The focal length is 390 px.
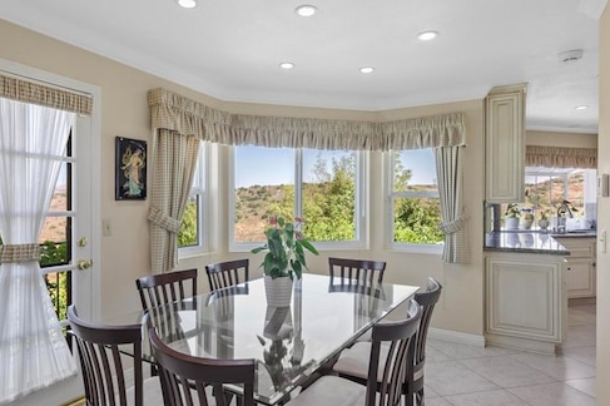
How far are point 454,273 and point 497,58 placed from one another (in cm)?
207

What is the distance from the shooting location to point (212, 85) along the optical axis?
12.2ft

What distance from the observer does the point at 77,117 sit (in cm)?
257

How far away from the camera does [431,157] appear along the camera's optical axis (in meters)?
4.32

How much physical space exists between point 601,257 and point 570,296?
423 cm

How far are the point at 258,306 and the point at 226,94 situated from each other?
7.86 ft

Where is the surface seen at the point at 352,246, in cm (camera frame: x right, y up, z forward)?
(53, -50, 448)

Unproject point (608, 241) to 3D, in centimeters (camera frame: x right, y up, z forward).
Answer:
(149, -19, 204)

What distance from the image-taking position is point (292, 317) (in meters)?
2.14

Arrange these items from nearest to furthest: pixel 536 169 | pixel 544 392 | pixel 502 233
1. pixel 544 392
2. pixel 502 233
3. pixel 536 169

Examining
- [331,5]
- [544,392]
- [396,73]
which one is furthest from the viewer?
[396,73]

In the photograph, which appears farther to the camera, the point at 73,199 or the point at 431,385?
the point at 431,385

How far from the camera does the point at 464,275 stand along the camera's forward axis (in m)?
4.06

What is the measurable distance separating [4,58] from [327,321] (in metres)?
2.37

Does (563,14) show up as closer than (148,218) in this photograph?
Yes

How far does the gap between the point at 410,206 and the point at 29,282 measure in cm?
361

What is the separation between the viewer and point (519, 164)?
393 centimetres

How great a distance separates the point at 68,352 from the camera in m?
2.45

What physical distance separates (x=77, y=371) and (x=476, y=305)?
358 cm

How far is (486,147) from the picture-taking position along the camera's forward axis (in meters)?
4.05

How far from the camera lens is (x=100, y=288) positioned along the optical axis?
8.83 ft

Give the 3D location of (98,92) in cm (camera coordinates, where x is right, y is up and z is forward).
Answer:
(-148, 79, 269)

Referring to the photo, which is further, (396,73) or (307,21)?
(396,73)
